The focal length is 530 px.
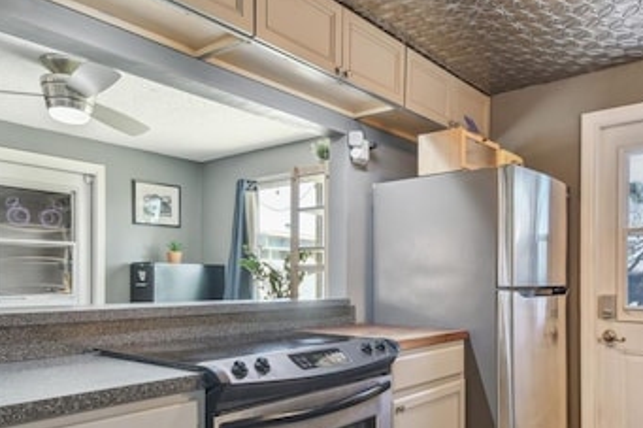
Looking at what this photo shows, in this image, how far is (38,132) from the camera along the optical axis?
176 inches

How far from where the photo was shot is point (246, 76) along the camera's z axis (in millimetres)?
2274

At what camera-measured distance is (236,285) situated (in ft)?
16.1

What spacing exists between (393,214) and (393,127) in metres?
0.52

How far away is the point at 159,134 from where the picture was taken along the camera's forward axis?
14.9ft

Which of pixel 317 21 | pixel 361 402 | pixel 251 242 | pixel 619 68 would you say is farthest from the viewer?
pixel 251 242

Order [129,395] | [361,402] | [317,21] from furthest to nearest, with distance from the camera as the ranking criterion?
[317,21], [361,402], [129,395]

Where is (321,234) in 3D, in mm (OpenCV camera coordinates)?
(15, 136, 3225)

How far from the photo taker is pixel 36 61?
3.15m

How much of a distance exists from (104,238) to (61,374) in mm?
3531

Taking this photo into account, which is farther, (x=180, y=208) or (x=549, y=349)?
(x=180, y=208)

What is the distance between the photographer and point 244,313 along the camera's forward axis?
2279 millimetres

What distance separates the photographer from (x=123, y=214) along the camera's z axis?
4946 mm

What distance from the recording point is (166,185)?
5.27 m

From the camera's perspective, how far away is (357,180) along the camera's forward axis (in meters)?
2.80

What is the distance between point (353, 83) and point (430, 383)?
4.30 ft

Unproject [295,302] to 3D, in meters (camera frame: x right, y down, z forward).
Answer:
(-0.11, 0.42, 2.47)

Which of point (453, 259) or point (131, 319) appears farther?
point (453, 259)

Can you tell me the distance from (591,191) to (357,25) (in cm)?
153

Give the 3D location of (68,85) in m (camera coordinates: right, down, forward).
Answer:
(-1.13, -0.56, 2.66)

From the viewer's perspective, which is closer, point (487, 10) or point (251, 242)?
point (487, 10)

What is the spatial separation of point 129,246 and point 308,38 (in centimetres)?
341

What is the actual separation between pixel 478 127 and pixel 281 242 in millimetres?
2193
